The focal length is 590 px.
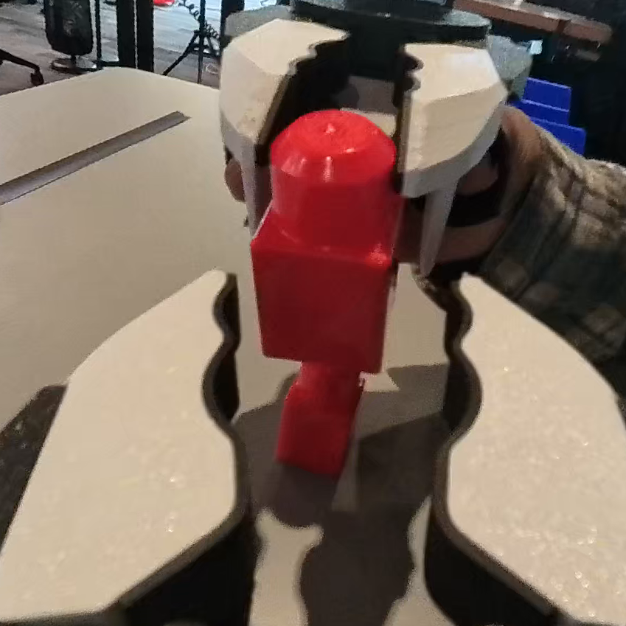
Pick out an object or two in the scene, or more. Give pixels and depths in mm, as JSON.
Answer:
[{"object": "single-stud red block", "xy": [324, 268], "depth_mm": 129}]

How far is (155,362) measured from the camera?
0.098 meters

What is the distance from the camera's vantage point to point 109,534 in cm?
7.0

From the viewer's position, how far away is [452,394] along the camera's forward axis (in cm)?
10.6

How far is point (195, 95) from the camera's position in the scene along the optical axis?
2.583 ft

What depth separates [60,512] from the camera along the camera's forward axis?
73 mm

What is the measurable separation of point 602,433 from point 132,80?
831 millimetres

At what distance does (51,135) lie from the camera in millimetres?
590

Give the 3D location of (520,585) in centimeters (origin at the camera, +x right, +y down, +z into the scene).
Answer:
(2.3, 3.0, 6.4)

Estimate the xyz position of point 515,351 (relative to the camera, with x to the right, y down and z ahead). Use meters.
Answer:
(0.035, 0.007, 0.100)

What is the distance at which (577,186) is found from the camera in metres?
0.272

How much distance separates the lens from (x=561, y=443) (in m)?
0.081
